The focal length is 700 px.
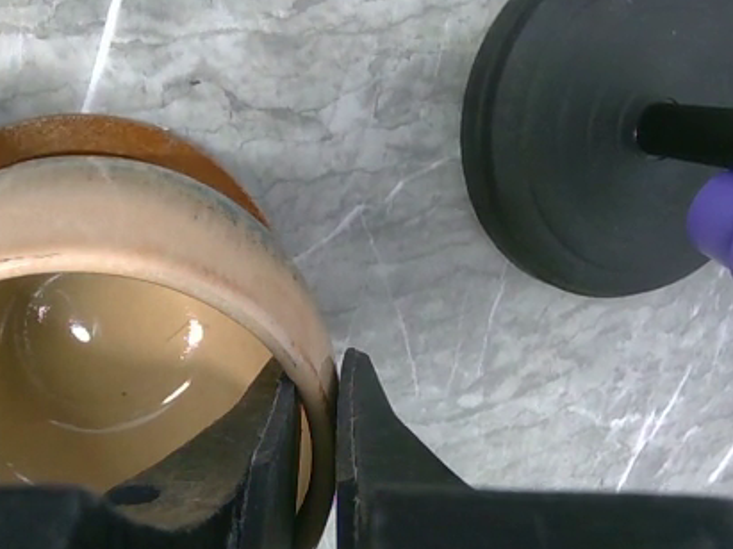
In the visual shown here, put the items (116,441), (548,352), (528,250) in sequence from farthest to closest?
(548,352), (528,250), (116,441)

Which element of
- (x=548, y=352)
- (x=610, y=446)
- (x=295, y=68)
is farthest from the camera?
(x=610, y=446)

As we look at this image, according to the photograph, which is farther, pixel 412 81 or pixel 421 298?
pixel 421 298

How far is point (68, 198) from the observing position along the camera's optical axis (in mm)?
115

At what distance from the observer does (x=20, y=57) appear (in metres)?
0.179

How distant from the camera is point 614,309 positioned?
257mm

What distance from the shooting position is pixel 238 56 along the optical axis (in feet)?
0.640

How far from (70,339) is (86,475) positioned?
34 mm

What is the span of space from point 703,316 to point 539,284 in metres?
0.075

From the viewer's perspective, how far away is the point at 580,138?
0.700 ft

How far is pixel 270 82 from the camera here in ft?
0.654

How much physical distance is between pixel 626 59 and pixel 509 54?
0.037 metres

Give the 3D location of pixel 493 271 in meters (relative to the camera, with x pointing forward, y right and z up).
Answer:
(0.238, 0.042, 0.001)

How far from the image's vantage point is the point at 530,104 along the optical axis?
0.680 feet

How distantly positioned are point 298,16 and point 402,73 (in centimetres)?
3.5

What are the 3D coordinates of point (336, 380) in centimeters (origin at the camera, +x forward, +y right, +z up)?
(13.0, -0.6, -2.0)

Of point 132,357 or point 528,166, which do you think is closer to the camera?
point 132,357

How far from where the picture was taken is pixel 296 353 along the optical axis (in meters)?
0.119

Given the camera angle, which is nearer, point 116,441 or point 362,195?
point 116,441

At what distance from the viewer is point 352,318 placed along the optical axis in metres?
0.226

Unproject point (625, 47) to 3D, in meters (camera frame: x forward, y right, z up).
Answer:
(0.210, 0.077, 0.067)

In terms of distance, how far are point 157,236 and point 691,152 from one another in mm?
155

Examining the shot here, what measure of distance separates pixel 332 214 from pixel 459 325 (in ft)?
0.196
